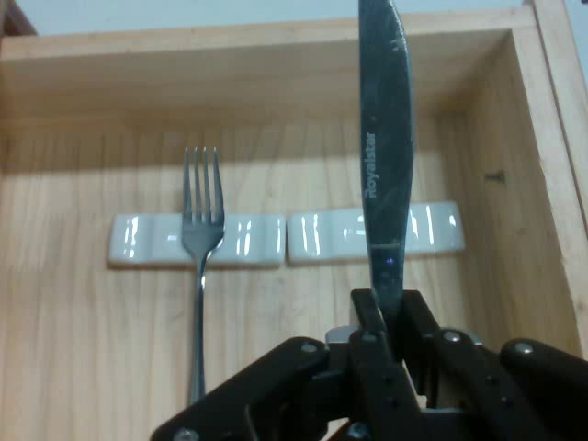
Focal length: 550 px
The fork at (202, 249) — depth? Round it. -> roughly 36cm
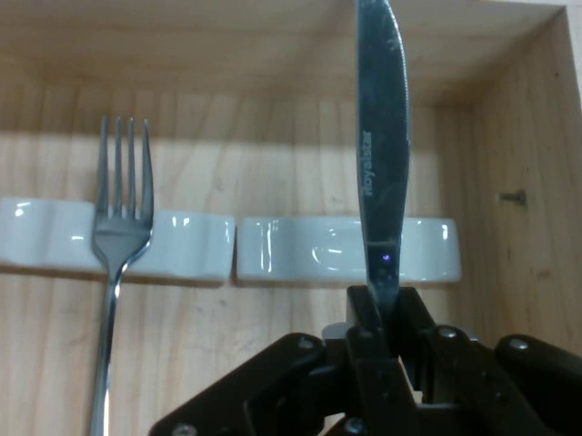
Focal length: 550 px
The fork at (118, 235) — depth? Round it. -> roughly 26cm
